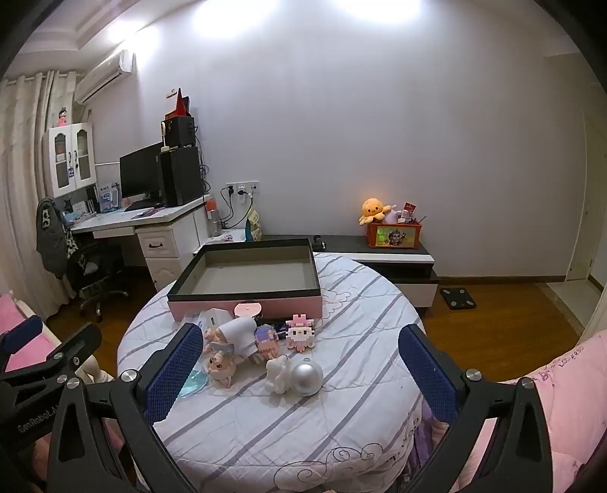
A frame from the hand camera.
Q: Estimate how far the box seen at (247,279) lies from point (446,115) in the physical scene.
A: 1.62 metres
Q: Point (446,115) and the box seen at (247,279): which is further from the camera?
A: point (446,115)
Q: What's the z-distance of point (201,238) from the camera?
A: 1.48 metres
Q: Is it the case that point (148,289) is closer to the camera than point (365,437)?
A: no
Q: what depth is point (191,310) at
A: 0.38 metres
